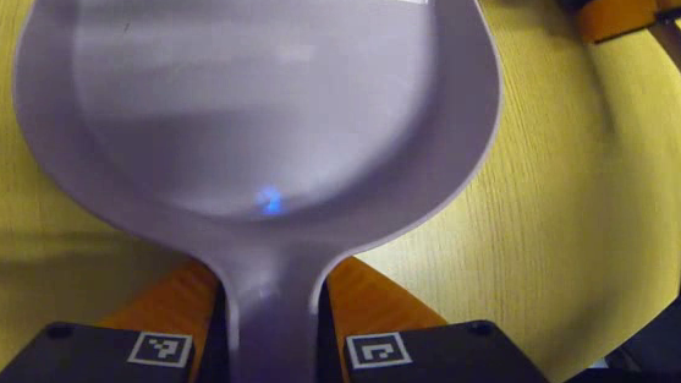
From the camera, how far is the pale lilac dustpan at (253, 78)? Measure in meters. 0.151
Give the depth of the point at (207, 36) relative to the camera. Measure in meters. 0.145
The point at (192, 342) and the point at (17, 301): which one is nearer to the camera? point at (192, 342)
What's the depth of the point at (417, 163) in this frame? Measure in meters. 0.157
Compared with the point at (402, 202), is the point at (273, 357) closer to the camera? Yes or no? Yes
